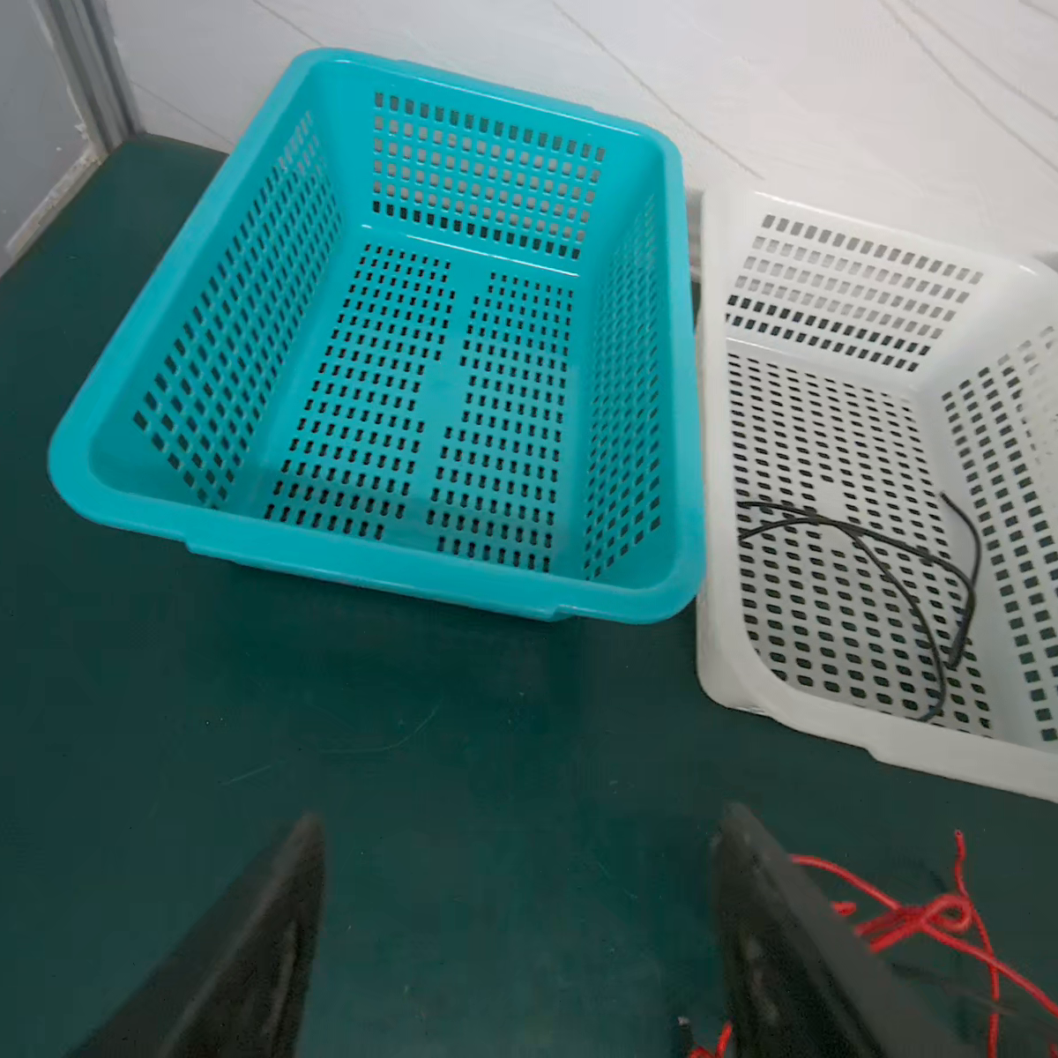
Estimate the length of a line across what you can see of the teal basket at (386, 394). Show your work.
Physical span ~ 26.1 cm
Edges: (151, 278), (694, 387)
Span in pixels = sqrt((694 - 151)**2 + (387 - 278)**2) = 554 px
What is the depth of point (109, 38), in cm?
45.3
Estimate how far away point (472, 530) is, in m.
0.36
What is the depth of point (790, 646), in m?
0.34
